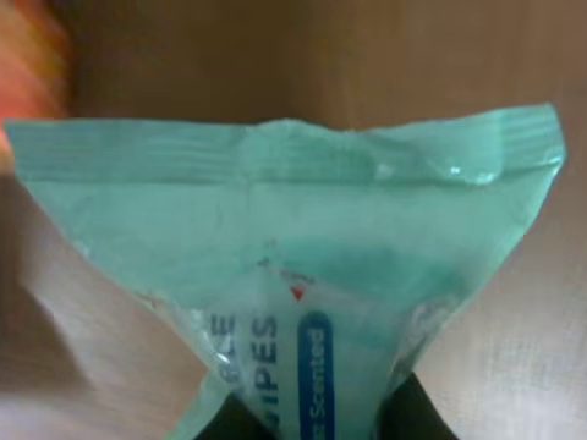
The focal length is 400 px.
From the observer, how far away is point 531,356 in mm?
147

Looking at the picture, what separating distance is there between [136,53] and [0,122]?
0.050 m

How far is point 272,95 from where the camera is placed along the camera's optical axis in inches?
5.65

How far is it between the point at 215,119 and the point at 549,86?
11.7 centimetres

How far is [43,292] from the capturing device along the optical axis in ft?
0.604

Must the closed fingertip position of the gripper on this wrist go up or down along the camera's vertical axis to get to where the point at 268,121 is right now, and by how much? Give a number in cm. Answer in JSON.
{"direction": "up", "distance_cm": 7.1}

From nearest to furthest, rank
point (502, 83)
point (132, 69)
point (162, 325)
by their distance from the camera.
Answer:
point (502, 83)
point (132, 69)
point (162, 325)

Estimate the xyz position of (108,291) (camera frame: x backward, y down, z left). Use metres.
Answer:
(-0.178, 0.031, 0.080)

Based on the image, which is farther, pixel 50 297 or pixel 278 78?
pixel 50 297

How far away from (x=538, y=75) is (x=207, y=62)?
11.4 cm

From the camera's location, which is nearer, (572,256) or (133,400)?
(572,256)

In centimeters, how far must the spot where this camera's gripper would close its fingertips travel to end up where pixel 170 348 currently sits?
10.6

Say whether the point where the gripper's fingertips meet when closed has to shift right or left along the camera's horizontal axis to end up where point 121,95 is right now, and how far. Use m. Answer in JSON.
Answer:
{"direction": "left", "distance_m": 0.072}

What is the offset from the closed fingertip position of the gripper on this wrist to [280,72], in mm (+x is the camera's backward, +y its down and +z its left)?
(-46, -87, 12)

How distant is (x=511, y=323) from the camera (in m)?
0.146

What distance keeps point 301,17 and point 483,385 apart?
6.15 inches

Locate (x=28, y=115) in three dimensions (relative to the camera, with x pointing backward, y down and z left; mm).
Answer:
(-138, -35, 88)

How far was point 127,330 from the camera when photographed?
7.11 inches

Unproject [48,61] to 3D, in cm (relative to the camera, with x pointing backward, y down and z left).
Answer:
(-13.8, -5.3, 8.2)

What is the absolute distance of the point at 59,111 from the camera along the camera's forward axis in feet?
0.500

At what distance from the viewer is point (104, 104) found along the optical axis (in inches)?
6.17

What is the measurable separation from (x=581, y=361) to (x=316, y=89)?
14.4cm

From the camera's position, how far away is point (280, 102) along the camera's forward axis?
14.3 cm

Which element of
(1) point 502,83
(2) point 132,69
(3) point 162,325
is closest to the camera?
(1) point 502,83

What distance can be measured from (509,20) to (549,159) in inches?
1.91

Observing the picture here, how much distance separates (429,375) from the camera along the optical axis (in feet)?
0.518

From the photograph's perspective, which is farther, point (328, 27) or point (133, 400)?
point (133, 400)
